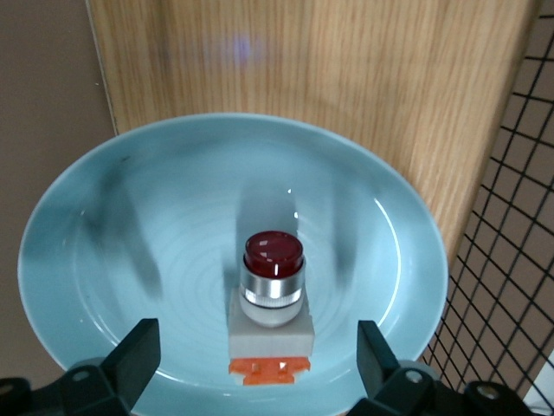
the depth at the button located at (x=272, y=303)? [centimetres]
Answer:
In this image, the depth of the button located at (x=272, y=303) is roughly 13.3 cm.
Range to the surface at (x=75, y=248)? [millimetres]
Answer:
Relative to the camera, the surface at (x=75, y=248) sits at a depth of 142 mm.
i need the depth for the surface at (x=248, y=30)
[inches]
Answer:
From where the picture was taken, the surface at (x=248, y=30) is about 4.5 in away.
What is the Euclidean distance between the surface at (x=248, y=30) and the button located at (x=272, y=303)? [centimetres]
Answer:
The Euclidean distance from the surface at (x=248, y=30) to the button located at (x=272, y=303) measures 10.0 cm.
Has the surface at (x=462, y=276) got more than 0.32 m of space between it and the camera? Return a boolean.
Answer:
False
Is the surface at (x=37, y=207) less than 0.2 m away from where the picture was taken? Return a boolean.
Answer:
True
